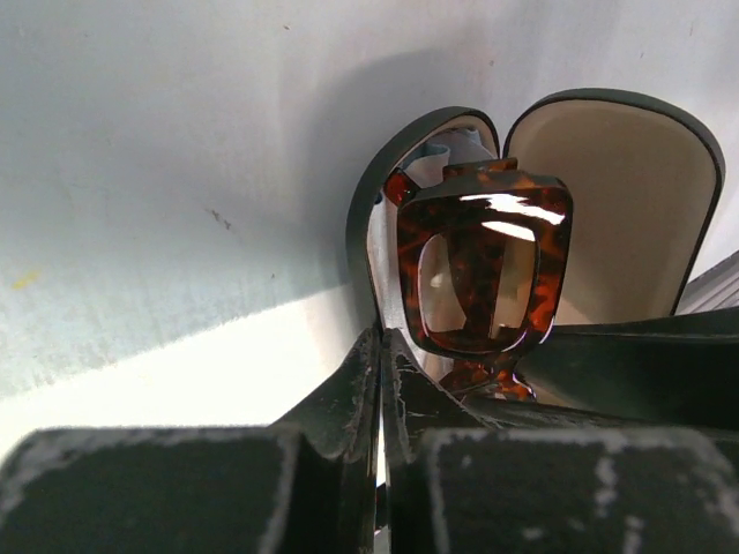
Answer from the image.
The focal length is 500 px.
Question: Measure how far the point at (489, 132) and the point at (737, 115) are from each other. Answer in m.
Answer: 0.267 metres

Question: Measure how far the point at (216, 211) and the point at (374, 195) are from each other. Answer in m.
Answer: 0.040 metres

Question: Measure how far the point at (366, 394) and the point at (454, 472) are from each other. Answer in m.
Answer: 0.062 metres

